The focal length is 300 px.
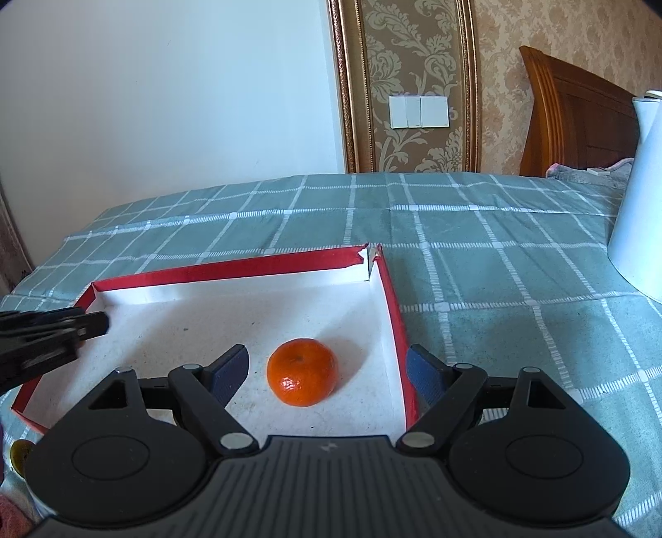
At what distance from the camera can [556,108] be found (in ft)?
2.188

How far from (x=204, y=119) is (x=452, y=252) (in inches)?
28.77

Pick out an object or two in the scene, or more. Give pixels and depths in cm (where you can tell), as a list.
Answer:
- shallow red-walled box [232, 271]: 28.1 cm
- tall white jug [639, 199]
- orange mandarin [302, 371]: 17.5 cm

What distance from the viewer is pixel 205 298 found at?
0.939 ft

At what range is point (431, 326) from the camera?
23.4 cm

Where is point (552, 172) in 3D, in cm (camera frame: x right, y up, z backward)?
(67.0, 30.7, -70.5)

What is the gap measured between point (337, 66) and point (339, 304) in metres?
0.636

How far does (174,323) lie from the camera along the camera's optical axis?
0.858ft

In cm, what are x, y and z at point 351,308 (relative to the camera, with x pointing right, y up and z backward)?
(2.0, -2.7, -25.8)

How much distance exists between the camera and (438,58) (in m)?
0.635

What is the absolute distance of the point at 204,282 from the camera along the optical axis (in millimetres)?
284

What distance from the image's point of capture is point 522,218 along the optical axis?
1.211 ft

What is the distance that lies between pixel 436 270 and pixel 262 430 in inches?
8.50

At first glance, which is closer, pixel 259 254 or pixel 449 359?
pixel 449 359

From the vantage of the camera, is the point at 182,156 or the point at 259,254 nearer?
the point at 259,254

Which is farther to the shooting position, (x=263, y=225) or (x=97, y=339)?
(x=263, y=225)

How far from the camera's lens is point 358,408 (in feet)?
0.596

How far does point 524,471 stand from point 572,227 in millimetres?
451
